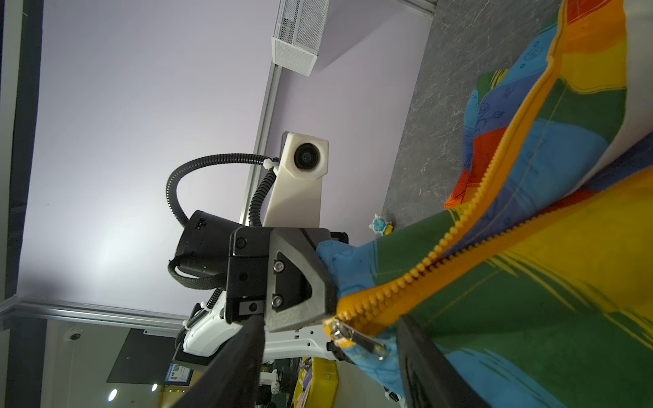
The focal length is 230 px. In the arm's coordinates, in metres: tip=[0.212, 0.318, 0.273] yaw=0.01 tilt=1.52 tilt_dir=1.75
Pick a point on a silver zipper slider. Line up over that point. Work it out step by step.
Silver zipper slider: at (341, 330)
Spot straight below the gripper: (346, 330)
Offset right in the picture ≈ -0.002 m
Offset up in the picture ≈ 0.000 m
Picture right, in the arm's axes = (cos(yaw), sin(yaw)) = (cos(0.01), sin(0.01)) = (1.000, 0.010)
Picture up, in the arm's axes = (-sin(yaw), cos(yaw)) = (-0.010, 1.000)
Move = offset right × picture right + offset up × picture up = -0.002 × (1.000, 0.010) + 0.000 × (-0.010, 1.000) = (-0.002, 0.000) m
Goal = tip + move = (0.212, 0.318) + (-0.002, 0.000) = (0.210, 0.318) m
Distance to move = √((-0.002)² + 0.000²) = 0.002 m
Lined up before the move (within 0.02 m)? 0.002 < 0.02, so yes
